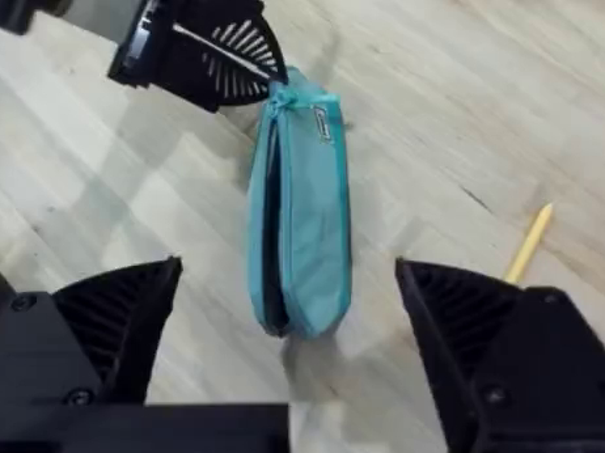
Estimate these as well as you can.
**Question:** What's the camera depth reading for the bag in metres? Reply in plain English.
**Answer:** 0.374 m.

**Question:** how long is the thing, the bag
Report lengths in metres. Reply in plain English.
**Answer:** It measures roughly 0.225 m.

